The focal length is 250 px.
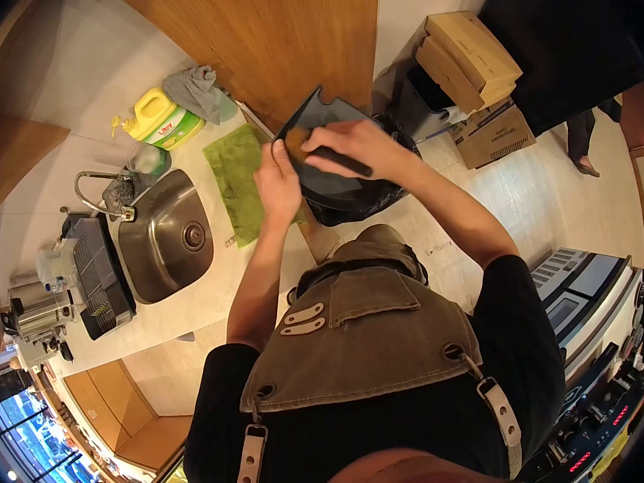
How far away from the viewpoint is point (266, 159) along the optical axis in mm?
362

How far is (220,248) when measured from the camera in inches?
24.17

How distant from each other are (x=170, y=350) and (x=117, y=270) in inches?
54.46

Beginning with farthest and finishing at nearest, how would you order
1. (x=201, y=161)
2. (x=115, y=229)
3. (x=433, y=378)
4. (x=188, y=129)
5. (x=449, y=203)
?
1. (x=115, y=229)
2. (x=201, y=161)
3. (x=188, y=129)
4. (x=449, y=203)
5. (x=433, y=378)

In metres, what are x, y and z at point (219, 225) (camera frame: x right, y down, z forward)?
(-0.270, -0.042, 0.613)

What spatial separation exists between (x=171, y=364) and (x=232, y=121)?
83.48 inches

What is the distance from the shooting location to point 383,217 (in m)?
1.470

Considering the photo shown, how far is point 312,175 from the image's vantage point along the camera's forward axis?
42.2 cm

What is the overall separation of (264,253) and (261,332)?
133 millimetres

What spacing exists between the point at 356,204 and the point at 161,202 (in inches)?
30.39

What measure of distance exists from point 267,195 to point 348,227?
3.740 ft

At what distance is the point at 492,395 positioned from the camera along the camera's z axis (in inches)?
5.67

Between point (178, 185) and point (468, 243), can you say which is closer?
point (468, 243)

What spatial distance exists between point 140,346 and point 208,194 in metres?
0.652

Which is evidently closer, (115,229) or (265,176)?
(265,176)

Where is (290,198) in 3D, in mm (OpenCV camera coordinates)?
(-49, -66, 379)

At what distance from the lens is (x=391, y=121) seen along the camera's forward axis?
887 mm

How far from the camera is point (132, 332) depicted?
2.269ft

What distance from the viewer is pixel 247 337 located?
0.382 m

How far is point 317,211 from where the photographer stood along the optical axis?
94.9cm

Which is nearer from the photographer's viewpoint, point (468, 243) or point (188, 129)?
point (468, 243)

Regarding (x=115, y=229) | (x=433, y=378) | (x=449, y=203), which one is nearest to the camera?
(x=433, y=378)

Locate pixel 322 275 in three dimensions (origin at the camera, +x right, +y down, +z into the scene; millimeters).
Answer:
(2, 63, 461)
